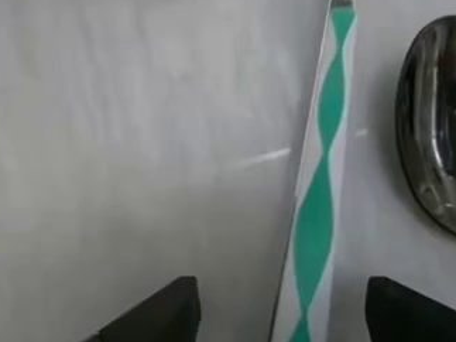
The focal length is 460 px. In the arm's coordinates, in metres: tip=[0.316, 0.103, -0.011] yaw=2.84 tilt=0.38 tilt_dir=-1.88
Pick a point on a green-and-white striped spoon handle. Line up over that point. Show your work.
Green-and-white striped spoon handle: at (311, 264)
Where the gripper would land: (279, 292)
Error right in the image ≈ 0.006 m
Error up in the image ≈ 0.008 m
Image right, in the arm's axes = (cos(yaw), sin(yaw)) = (cos(2.84), sin(2.84)) = (-0.955, 0.297)
Image up, in the arm's axes = (-sin(yaw), cos(yaw)) = (-0.297, -0.955)
Move = error right × image right + error up × image up = 0.006 × (-0.955, 0.297) + 0.008 × (-0.297, -0.955) = (-0.008, -0.006) m
Goal = tip + move = (0.316, 0.103) + (-0.008, -0.006) = (0.308, 0.097) m
Length of the move = √((-0.008)² + (-0.006)²) = 0.010 m
Lined up before the move (within 0.02 m)? 0.010 < 0.02, so yes
